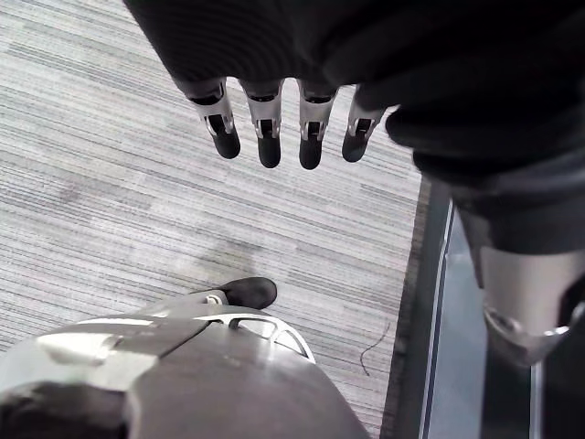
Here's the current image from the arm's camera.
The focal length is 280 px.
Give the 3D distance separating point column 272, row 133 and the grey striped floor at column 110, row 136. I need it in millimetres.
About 576 millimetres, straight-line.
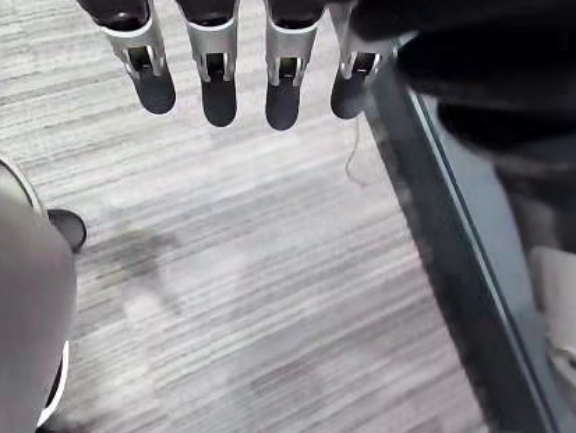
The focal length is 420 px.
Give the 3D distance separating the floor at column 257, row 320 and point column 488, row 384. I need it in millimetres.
About 387 millimetres, straight-line.
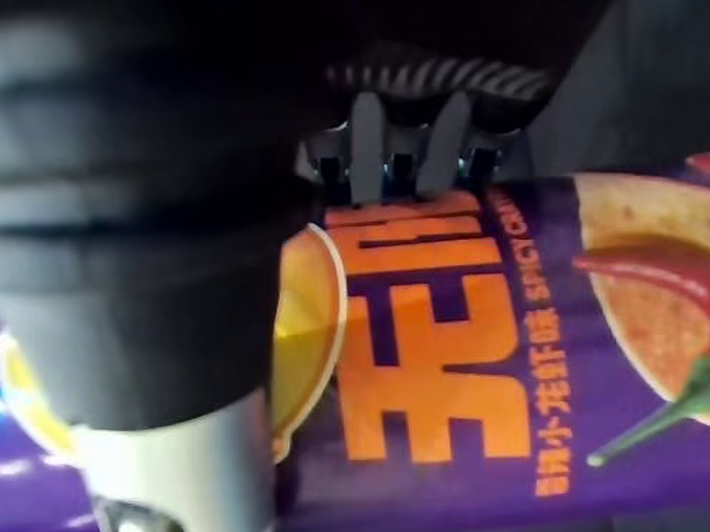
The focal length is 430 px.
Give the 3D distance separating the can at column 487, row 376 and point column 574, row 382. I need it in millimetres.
About 16 millimetres, straight-line.
